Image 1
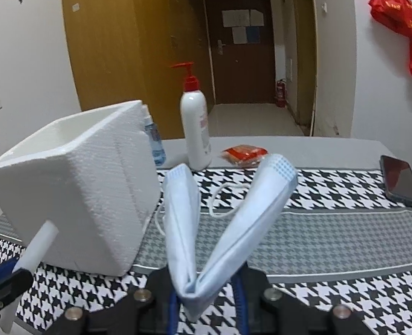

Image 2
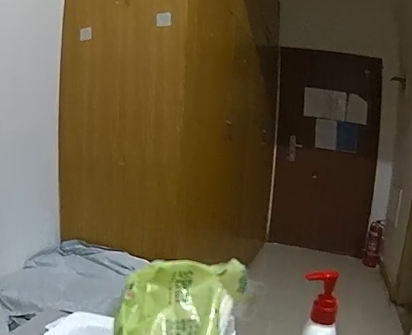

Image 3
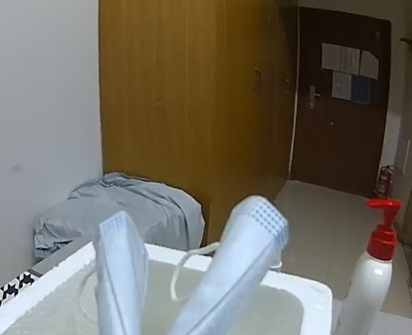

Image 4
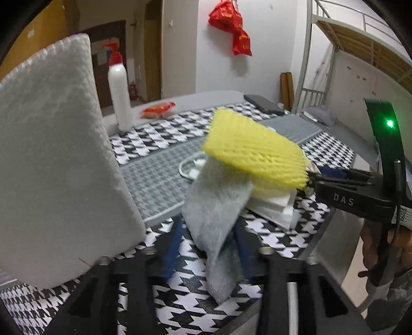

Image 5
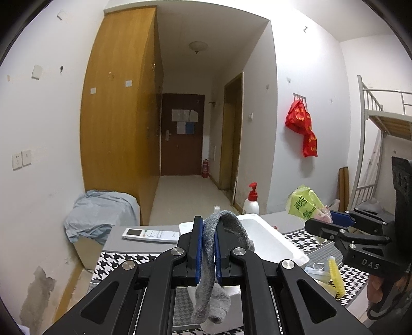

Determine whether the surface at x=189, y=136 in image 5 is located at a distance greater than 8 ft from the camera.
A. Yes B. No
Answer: A
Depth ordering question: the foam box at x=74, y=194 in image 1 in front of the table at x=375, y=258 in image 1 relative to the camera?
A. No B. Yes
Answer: B
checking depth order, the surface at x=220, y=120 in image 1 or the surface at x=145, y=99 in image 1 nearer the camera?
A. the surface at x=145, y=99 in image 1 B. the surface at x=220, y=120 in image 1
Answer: A
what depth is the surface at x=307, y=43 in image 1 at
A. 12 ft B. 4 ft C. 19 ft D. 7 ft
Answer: D
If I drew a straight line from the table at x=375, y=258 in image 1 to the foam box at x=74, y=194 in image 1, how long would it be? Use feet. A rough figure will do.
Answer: 1 ft
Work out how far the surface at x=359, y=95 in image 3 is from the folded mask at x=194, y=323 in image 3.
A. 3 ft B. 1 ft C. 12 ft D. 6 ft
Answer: C
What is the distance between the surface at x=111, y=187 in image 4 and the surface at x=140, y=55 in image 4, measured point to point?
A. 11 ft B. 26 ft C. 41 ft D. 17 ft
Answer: A
